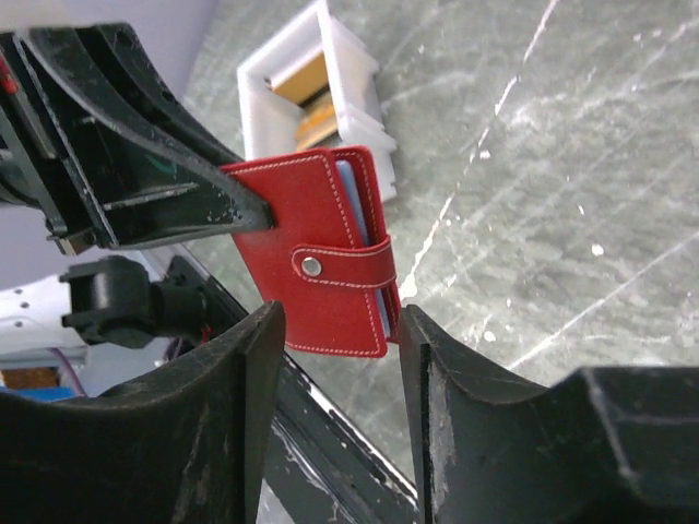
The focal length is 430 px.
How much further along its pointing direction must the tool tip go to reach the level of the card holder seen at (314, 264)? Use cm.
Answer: 4 cm ahead.
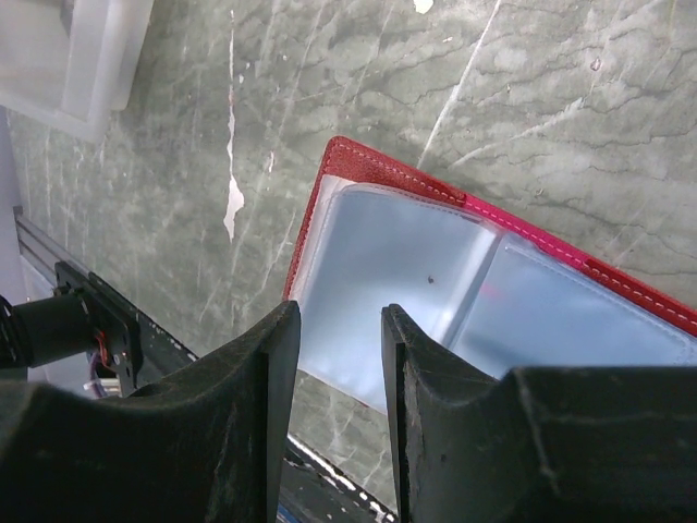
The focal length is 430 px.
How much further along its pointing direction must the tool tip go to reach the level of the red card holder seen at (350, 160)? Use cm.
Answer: 5 cm ahead.
